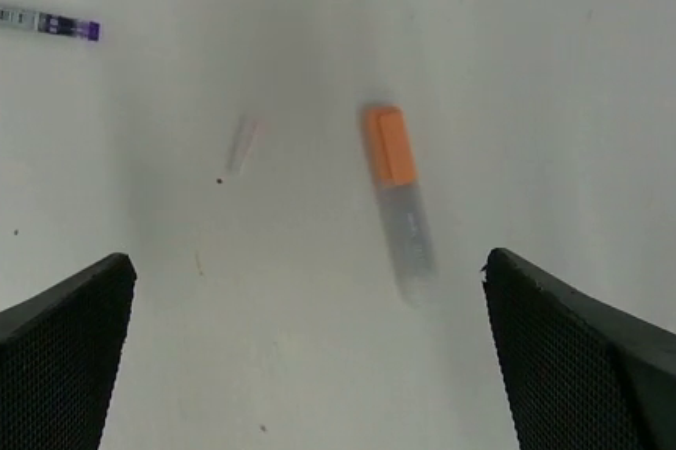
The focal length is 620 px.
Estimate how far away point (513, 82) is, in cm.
40.2
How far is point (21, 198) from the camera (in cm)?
30.1
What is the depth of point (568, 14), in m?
0.420
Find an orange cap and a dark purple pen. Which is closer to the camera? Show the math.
Orange cap: at (394, 170), depth ≈ 35.2 cm
Dark purple pen: at (36, 21), depth ≈ 29.9 cm
Depths: 29.9 < 35.2
Answer: dark purple pen
